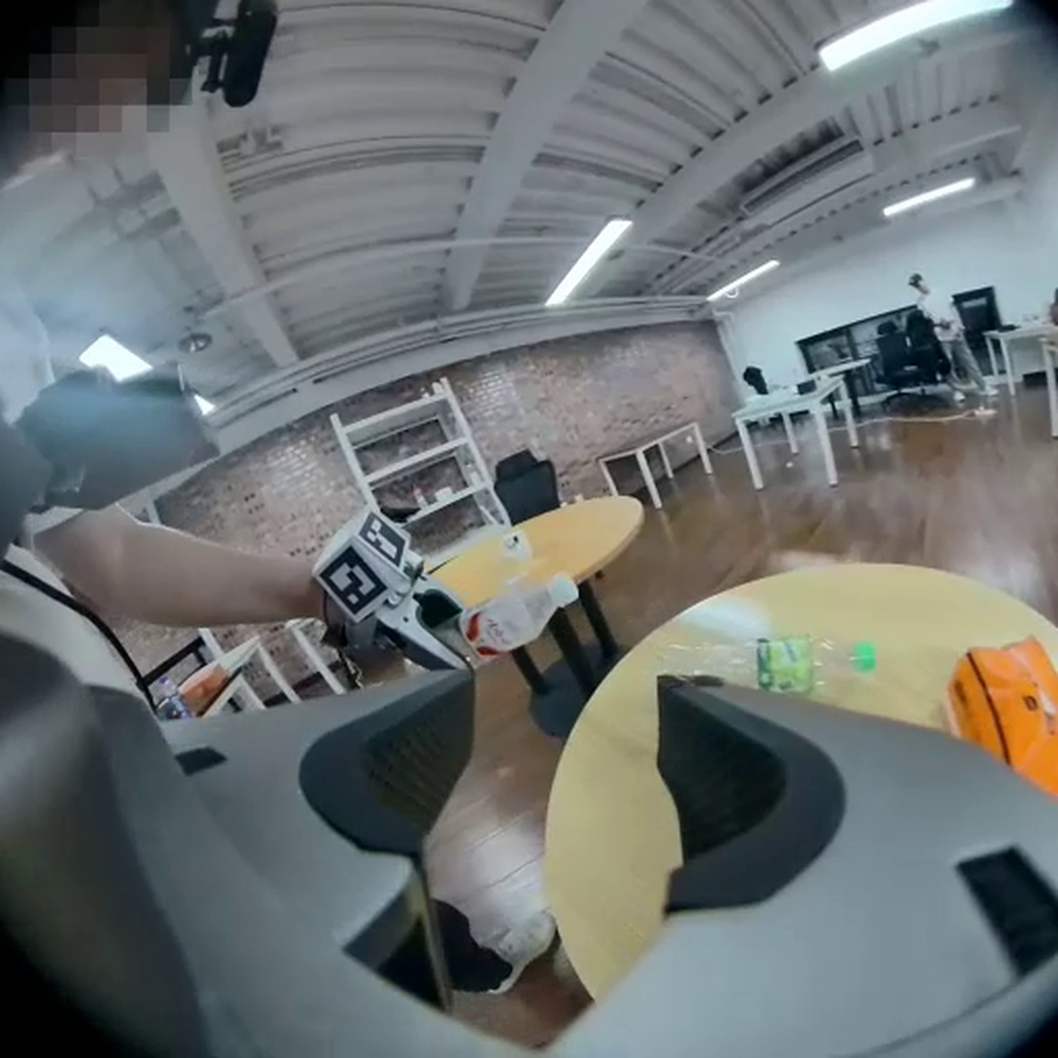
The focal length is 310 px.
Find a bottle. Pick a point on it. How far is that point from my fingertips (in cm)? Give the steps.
Where the fingertips would meet: at (544, 667), depth ≈ 10.7 cm
Bottle: at (513, 618), depth ≈ 30.7 cm
Forward = object depth - fingertip depth = 30.7 - 10.7 = 20.0 cm
Right of the fingertips ≈ -4.5 cm
Down from the fingertips ≈ 4.7 cm
Distance = sqrt(forward^2 + right^2 + down^2) = sqrt(20.0^2 + (-4.5)^2 + 4.7^2) = 21.0 cm
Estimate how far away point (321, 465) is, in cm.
251.5
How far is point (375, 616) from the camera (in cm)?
26.5
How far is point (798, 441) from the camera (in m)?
3.461
